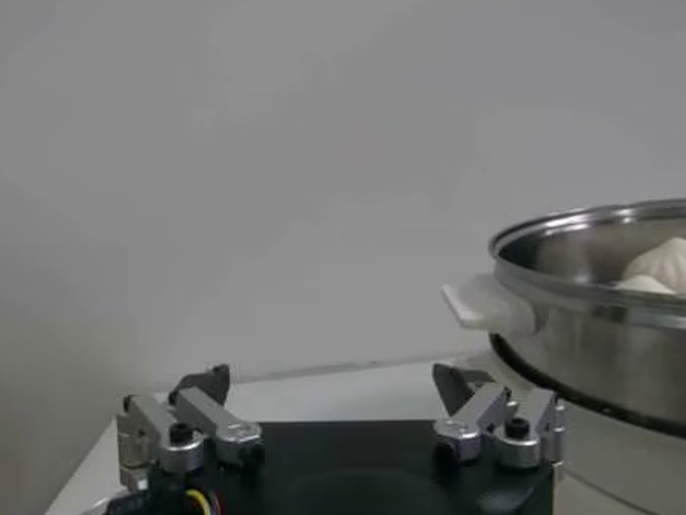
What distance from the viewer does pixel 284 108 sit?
0.63m

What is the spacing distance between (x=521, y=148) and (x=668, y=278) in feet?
1.00

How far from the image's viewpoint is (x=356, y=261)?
685 mm

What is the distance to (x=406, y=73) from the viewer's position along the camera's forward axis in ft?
2.07

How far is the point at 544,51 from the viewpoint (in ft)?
2.10

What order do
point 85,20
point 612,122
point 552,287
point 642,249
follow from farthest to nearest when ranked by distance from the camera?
point 612,122
point 85,20
point 642,249
point 552,287

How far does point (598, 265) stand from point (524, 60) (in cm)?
30.2

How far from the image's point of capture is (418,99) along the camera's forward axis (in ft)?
2.10

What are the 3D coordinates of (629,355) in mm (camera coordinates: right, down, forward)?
(142, 49, 264)

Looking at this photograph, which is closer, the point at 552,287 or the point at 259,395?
the point at 552,287

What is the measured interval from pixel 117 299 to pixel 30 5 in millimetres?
379

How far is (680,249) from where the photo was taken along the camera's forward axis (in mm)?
409

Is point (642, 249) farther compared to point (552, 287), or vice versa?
point (642, 249)

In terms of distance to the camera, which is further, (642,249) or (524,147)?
(524,147)

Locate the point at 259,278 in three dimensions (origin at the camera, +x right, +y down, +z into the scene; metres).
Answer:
(-0.114, 0.028, 0.680)

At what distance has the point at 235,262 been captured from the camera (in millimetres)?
672

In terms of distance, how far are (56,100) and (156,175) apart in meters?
0.15

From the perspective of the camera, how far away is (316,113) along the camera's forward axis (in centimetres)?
63.5

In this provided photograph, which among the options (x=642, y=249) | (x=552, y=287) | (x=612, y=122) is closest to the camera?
(x=552, y=287)

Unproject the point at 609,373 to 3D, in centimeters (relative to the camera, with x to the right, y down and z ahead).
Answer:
(13.8, 6.1, 27.6)

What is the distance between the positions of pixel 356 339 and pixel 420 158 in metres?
0.26

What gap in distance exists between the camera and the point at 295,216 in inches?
26.14

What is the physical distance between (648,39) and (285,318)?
57.1 centimetres
